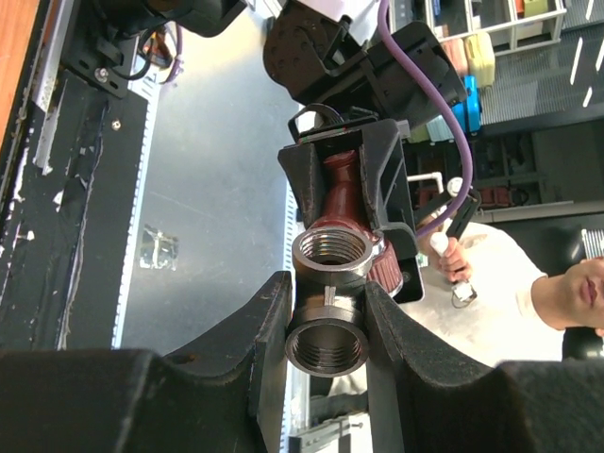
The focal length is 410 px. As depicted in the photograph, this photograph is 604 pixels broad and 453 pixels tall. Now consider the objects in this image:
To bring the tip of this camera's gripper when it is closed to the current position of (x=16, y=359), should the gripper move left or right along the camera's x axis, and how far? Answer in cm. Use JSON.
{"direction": "left", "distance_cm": 3.3}

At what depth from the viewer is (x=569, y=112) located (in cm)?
379.3

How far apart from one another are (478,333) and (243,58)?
30.78 inches

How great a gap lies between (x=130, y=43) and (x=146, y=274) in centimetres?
26.3

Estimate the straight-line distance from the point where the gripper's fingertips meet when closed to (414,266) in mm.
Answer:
178

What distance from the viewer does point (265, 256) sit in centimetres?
70.6

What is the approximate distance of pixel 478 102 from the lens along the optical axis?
386.3 centimetres

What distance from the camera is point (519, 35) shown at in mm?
3964

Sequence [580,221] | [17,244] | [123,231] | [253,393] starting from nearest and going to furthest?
[253,393]
[17,244]
[123,231]
[580,221]

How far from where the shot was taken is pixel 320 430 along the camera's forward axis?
78.2 centimetres

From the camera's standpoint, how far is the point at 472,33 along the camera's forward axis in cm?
388.7

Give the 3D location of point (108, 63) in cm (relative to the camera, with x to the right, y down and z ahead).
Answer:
(-20.5, -17.3, 44.5)

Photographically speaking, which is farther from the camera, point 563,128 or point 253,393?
point 563,128

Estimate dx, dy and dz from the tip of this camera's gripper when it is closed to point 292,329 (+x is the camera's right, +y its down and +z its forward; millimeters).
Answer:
(-12, 8, -37)

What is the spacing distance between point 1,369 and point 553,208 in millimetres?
4556

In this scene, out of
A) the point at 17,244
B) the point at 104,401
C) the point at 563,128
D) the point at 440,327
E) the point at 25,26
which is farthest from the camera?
the point at 563,128

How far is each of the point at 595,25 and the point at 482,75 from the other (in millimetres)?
1200

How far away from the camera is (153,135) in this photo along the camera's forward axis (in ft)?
1.648

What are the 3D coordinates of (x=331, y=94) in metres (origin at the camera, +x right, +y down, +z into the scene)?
(0.024, -0.105, 0.324)

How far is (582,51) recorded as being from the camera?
3832mm

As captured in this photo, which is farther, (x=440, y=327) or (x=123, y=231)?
(x=440, y=327)

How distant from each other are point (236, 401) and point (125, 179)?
0.447 meters

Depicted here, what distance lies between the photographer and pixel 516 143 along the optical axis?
4121mm

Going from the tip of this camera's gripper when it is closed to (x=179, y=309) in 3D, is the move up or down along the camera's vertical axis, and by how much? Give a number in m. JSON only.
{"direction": "down", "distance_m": 0.082}

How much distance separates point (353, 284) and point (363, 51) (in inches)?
9.53

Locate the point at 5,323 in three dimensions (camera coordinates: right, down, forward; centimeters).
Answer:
(-23.7, 7.8, 33.8)

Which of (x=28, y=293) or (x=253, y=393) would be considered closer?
(x=253, y=393)
